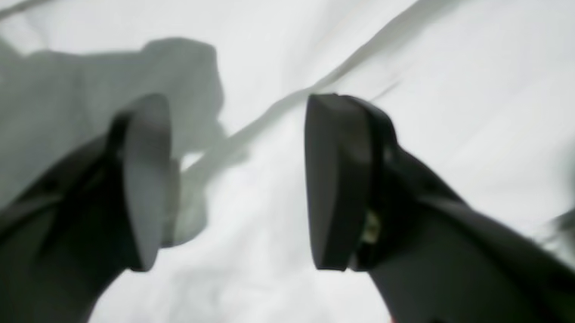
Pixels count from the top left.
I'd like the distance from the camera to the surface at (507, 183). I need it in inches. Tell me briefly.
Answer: From the lens, the surface at (507, 183) is about 9.0 inches away.
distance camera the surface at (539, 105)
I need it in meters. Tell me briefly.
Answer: In this image, the depth of the surface at (539, 105) is roughly 0.220 meters.
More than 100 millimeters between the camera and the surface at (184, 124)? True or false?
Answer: True
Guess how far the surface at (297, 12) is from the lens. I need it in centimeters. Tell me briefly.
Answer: The z-distance from the camera to the surface at (297, 12) is 16.3 centimeters.
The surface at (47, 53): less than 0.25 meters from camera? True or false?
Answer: True
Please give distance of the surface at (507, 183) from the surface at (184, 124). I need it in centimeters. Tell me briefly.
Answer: Between the surface at (507, 183) and the surface at (184, 124), the distance is 17.3 centimeters.
